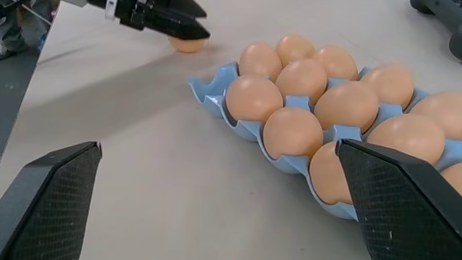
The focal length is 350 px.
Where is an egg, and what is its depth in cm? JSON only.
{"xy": [292, 132], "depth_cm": 23.9}
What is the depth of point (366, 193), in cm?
8.8
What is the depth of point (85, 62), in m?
0.435
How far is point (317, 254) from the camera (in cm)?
20.6
